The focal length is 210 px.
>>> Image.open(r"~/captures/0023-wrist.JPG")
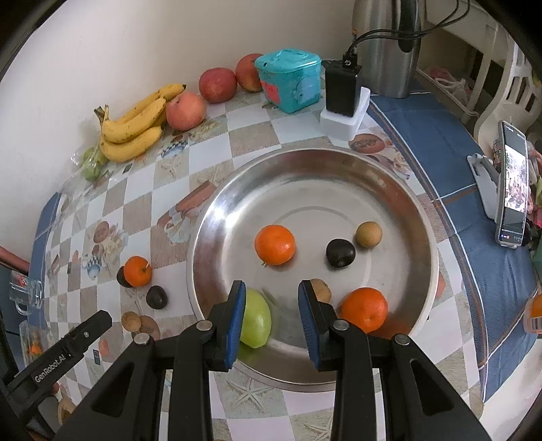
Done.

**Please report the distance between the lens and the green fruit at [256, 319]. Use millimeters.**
155 mm.

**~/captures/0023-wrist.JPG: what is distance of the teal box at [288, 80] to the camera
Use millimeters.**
222 mm.

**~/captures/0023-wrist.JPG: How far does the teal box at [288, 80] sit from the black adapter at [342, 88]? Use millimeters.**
80 mm.

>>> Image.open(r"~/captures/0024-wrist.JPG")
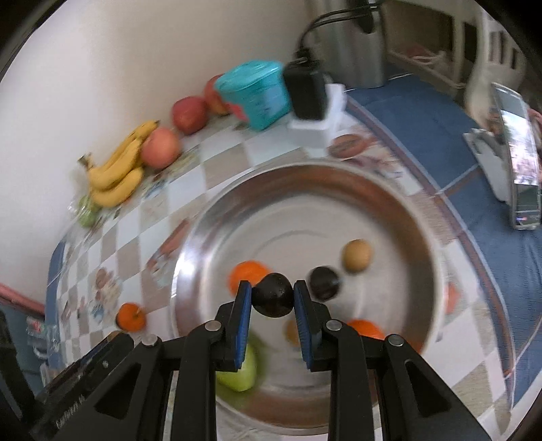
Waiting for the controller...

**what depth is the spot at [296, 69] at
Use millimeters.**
157 mm.

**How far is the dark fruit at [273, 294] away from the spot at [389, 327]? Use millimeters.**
101 mm.

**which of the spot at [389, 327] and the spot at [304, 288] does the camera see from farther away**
The spot at [389, 327].

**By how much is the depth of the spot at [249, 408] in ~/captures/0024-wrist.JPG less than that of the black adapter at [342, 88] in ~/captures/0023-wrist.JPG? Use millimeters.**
64 mm.

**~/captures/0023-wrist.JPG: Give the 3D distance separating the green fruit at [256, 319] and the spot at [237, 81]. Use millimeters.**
387 mm.

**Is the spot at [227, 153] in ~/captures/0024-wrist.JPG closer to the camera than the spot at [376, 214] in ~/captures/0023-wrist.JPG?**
No.

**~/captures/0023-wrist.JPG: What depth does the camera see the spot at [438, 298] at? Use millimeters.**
152 mm.

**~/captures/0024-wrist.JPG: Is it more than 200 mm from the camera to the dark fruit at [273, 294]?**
No.

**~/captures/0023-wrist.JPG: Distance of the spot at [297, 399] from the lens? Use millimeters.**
148 mm.

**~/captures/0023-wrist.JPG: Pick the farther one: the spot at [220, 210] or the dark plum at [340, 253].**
The spot at [220, 210].

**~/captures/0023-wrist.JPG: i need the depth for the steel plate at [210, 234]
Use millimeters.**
203 mm.

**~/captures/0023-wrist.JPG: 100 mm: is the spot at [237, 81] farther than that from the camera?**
Yes.

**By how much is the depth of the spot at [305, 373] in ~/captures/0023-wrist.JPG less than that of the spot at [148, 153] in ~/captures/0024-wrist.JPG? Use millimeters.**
142 mm.

